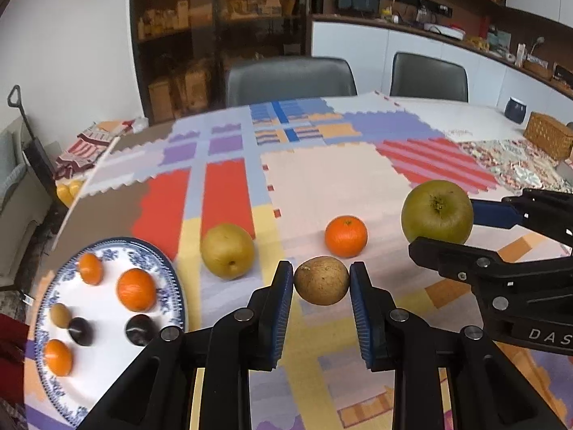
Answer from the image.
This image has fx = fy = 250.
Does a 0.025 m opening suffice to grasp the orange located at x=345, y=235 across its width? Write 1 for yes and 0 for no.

0

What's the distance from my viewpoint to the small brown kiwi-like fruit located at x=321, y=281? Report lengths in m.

Its depth is about 0.109 m.

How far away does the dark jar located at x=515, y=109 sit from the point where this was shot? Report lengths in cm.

That's 69.3 cm.

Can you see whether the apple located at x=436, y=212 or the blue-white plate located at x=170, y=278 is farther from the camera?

Looks like the blue-white plate.

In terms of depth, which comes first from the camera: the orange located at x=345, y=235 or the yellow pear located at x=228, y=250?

That would be the yellow pear.

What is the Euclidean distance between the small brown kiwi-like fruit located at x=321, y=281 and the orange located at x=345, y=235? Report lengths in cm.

Looks like 11.5 cm.

